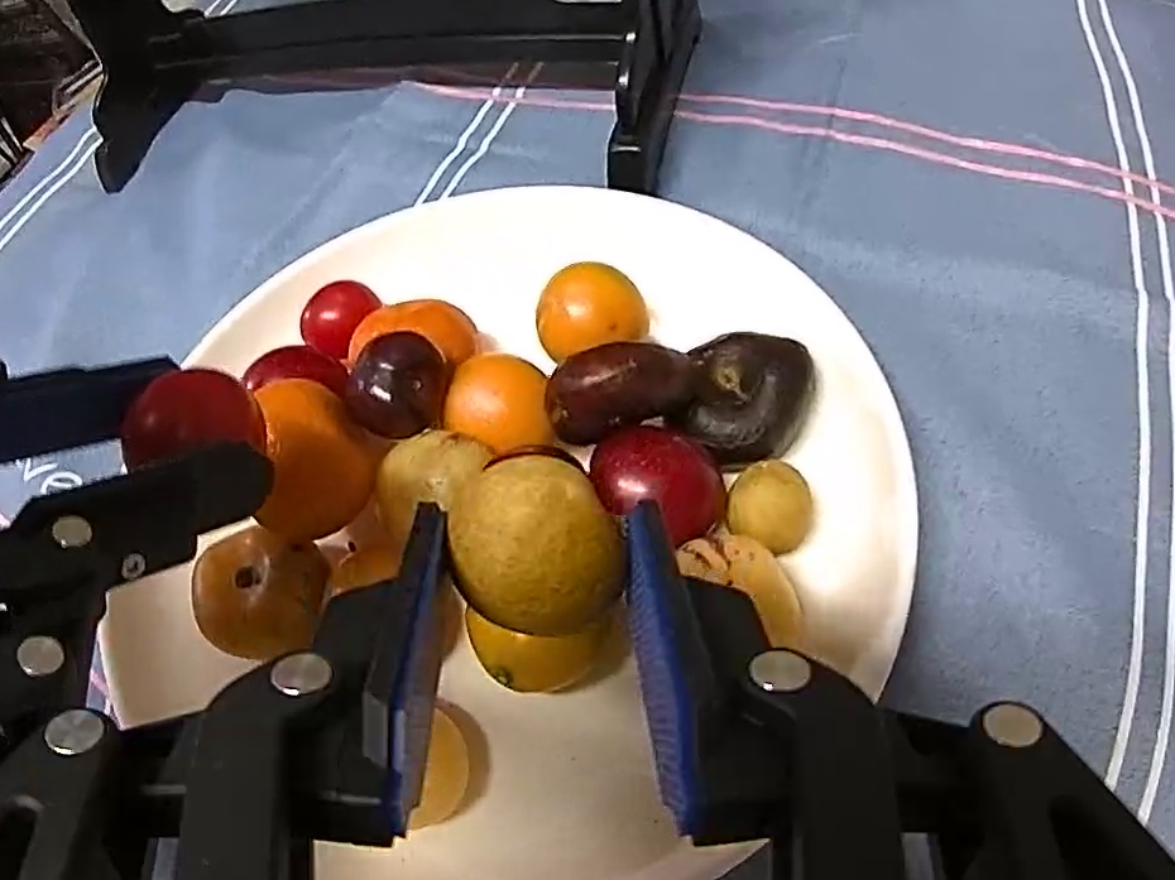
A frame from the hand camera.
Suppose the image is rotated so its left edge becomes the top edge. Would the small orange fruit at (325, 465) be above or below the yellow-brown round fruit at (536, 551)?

above

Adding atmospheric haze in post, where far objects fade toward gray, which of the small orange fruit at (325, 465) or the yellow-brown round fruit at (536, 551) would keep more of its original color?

the yellow-brown round fruit

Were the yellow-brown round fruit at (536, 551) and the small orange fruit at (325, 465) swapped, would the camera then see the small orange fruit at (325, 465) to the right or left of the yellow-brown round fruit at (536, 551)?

right

